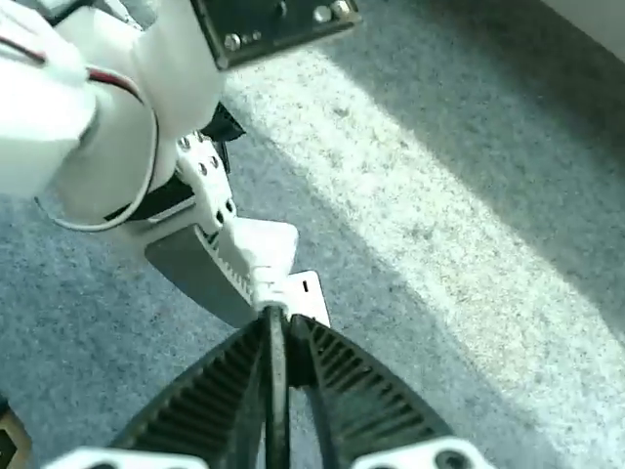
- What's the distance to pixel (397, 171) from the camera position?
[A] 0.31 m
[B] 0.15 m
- A
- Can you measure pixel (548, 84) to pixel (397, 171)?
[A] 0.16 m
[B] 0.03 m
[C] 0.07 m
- A
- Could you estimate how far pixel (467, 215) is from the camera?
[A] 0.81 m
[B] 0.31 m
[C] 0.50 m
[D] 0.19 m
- B
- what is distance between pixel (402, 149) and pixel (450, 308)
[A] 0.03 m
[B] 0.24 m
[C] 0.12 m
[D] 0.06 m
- C
